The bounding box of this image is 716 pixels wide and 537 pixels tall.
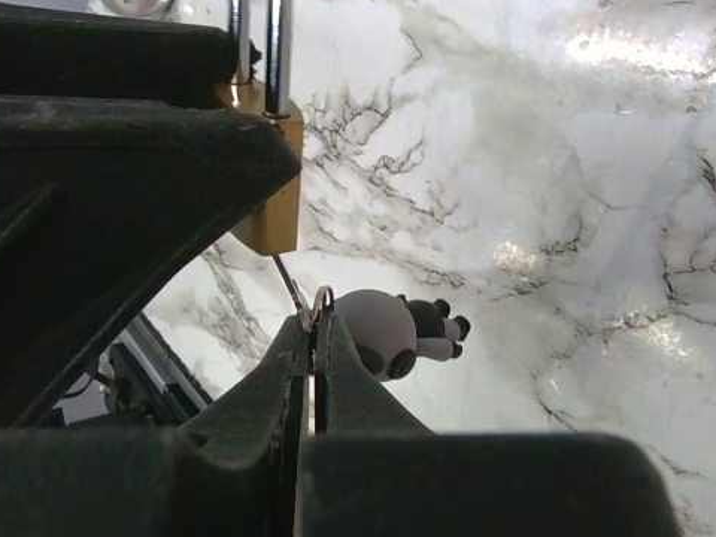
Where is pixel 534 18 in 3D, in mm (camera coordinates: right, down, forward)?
(62, -88, 203)

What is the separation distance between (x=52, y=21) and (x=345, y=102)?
7.58 inches

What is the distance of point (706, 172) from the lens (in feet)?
0.558

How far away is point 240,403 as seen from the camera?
9.0 cm

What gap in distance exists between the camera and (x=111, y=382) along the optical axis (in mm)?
511

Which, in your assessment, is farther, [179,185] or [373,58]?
[373,58]

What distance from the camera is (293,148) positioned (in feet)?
0.321

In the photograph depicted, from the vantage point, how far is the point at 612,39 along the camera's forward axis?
0.185 metres

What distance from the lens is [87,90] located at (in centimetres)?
9.8

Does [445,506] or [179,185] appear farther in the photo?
[179,185]

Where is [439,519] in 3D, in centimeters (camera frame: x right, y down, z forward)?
(0.4, 1.3, 3.1)

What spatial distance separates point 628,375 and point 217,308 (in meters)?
0.263

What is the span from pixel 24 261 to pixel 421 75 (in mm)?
193

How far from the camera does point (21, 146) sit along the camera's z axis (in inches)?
3.04

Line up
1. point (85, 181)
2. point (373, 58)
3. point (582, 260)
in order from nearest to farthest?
point (85, 181) → point (582, 260) → point (373, 58)

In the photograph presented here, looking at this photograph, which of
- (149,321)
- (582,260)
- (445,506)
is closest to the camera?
(445,506)

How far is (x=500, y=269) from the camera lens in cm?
22.4

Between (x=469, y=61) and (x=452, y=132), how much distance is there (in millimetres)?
27

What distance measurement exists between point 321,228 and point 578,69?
146mm

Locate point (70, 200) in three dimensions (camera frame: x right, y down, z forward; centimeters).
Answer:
(-4.1, -1.0, 8.3)

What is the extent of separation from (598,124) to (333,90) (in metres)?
0.134

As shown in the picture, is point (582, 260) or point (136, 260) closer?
point (136, 260)

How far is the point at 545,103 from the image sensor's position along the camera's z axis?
0.670ft
